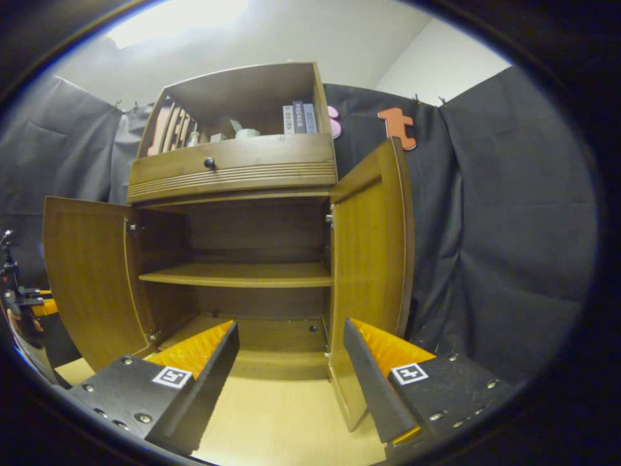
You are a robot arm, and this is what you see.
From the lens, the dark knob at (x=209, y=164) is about 0.41 metres away.
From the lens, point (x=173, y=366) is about 0.07 metres away.
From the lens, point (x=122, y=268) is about 0.38 metres away.
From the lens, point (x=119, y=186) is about 0.66 metres away.
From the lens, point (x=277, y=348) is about 0.58 metres away.
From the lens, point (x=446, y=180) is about 0.80 metres away.
